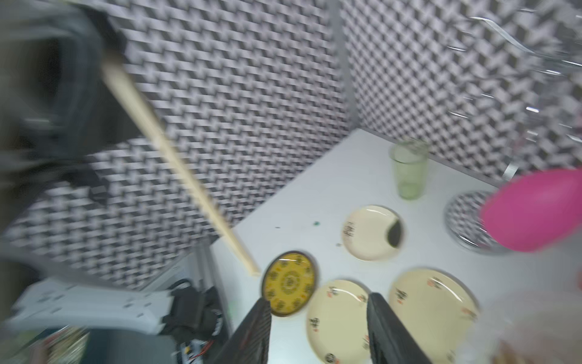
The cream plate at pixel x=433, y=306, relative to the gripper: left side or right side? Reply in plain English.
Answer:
For the cream plate at pixel x=433, y=306, it's right.
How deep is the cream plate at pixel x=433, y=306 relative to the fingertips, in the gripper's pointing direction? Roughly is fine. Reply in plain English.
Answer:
Looks like 19 cm.
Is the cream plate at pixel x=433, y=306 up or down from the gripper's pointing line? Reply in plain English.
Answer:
Shift down.
